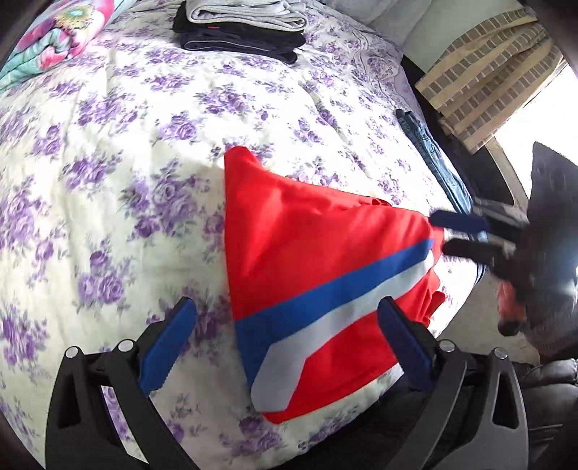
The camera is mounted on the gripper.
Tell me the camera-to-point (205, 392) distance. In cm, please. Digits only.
11.4

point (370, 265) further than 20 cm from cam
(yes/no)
No.

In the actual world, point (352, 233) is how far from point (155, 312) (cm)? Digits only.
14.5

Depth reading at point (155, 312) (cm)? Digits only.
12.6

